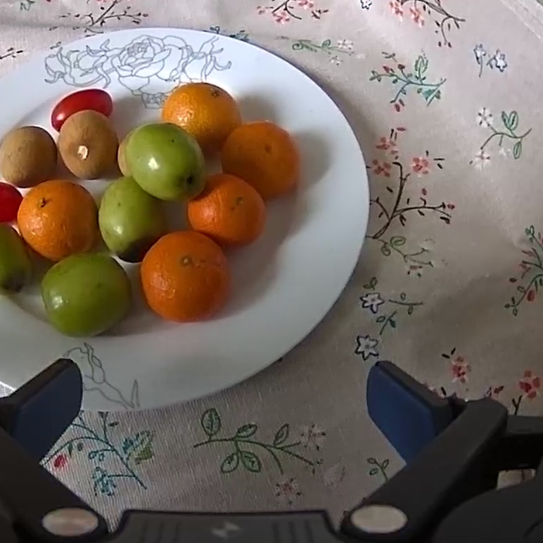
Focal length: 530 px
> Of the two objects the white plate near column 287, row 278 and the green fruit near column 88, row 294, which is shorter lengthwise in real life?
The green fruit
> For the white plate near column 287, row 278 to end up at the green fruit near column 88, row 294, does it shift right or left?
Left
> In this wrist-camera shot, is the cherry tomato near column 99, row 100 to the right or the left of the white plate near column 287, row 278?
Left
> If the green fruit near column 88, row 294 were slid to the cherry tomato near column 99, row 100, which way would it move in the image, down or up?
Up
